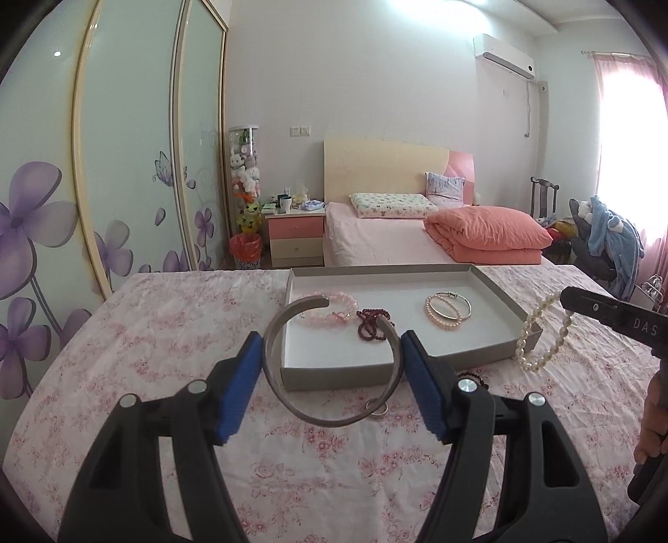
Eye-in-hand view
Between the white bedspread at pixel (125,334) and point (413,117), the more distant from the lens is point (413,117).
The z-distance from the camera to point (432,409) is seventy-two millimetres.
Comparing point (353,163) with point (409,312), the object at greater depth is point (353,163).
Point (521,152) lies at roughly two thousand one hundred twenty-three millimetres from the camera.
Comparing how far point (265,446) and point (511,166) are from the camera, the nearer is point (265,446).
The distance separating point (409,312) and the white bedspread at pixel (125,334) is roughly four hundred eighteen millimetres.
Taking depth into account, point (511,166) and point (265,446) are three thousand one hundred eighty-seven millimetres apart.
